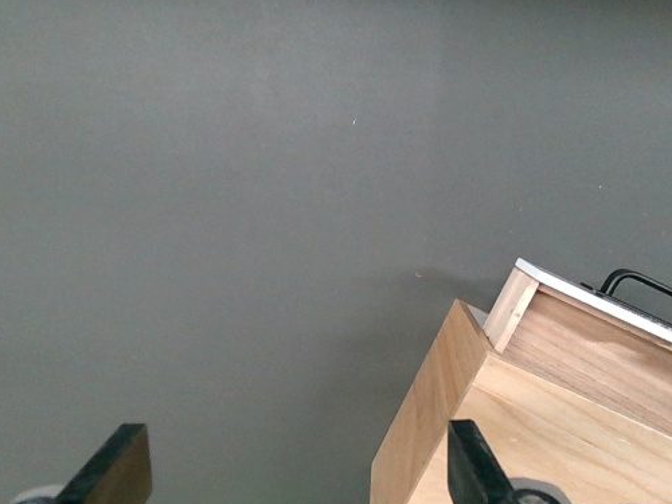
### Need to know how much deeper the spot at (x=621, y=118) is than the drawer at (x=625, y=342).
About 4.8 inches

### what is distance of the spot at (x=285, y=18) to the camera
About 24.6 inches

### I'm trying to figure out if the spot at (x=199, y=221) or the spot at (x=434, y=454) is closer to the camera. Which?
The spot at (x=434, y=454)

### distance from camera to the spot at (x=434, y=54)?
About 24.2 inches

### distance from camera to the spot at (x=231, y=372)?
About 27.6 inches

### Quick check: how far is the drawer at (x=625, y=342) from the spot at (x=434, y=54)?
About 14.8 inches

